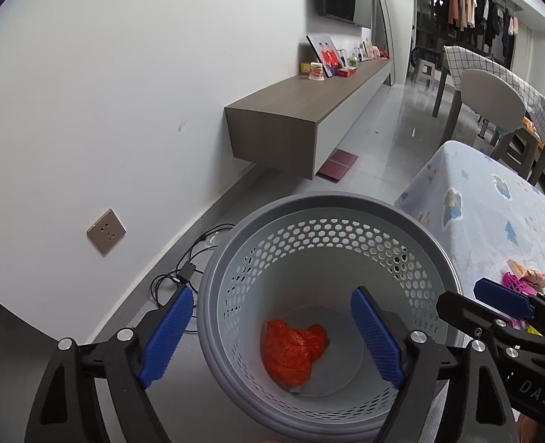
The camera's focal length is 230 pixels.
Between the surface at (265, 176) and the surface at (402, 230), the more distant from the lens is the surface at (265, 176).
The camera is separated from the surface at (308, 124) by 0.59 m.
Looking through the camera, the surface at (406, 282) is about 0.26 m away.
The camera depth at the surface at (397, 280) is 0.28 m.
Taking depth into account, the surface at (228, 383) and the surface at (352, 253) are 0.25 m apart.
The z-distance from the camera to the surface at (352, 253) is 0.32 m.
